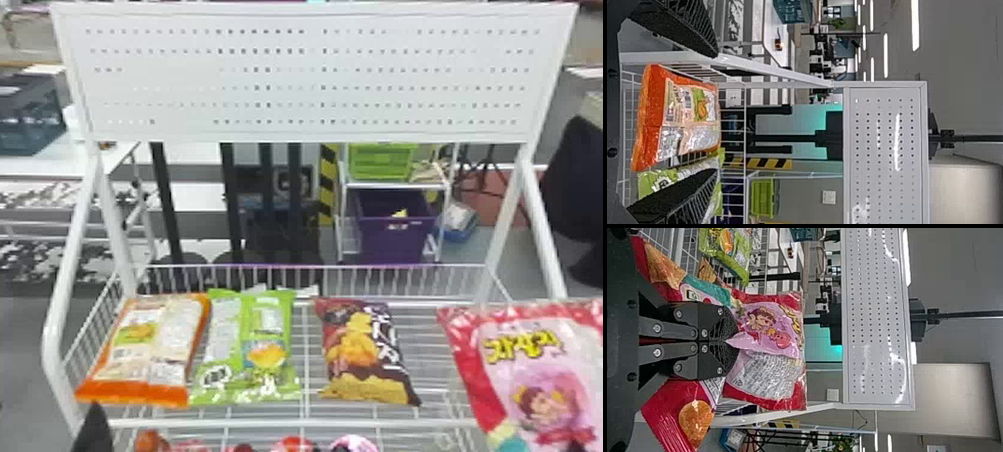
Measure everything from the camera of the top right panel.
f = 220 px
(1) Which has the larger depth value, the green bag near (654, 180) or the point at (985, 81)?
Solution: the point at (985, 81)
(2) Estimate the distance between the camera and the point at (985, 57). In metres, please.
Solution: approx. 2.25 metres
(3) Estimate how far from the lens the point at (885, 191) is. In metres, please.
Solution: approx. 0.51 metres
